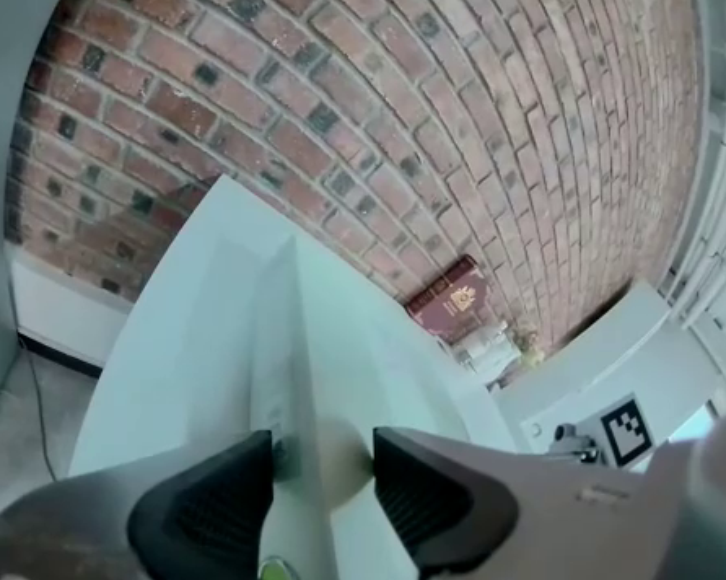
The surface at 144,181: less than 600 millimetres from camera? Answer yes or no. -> Yes
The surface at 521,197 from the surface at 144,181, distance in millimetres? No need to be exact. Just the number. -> 792
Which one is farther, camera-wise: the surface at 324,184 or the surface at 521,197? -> surface at 521,197
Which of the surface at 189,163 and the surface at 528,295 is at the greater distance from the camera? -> surface at 528,295
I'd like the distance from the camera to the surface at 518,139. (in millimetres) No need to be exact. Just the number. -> 451
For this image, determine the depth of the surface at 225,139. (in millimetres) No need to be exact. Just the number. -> 309
